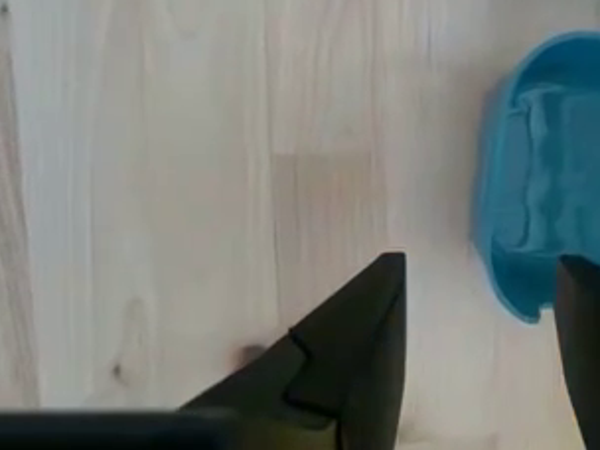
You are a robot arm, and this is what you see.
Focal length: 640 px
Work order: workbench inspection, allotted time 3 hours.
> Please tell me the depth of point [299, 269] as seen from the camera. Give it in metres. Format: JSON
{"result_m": 0.276}
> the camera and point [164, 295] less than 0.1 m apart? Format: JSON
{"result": false}
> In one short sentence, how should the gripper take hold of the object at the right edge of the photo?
It should grasp the raised rim gently and keep the object level.
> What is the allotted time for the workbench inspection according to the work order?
3 hours
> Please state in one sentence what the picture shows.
The picture shows a blue, tray-like container on a pale wooden surface, with dark gripper fingers in the foreground.
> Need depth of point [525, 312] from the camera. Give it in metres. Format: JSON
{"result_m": 0.221}
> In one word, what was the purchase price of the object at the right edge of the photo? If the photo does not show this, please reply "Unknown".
Unknown
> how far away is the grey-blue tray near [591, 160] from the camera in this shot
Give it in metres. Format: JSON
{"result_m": 0.265}
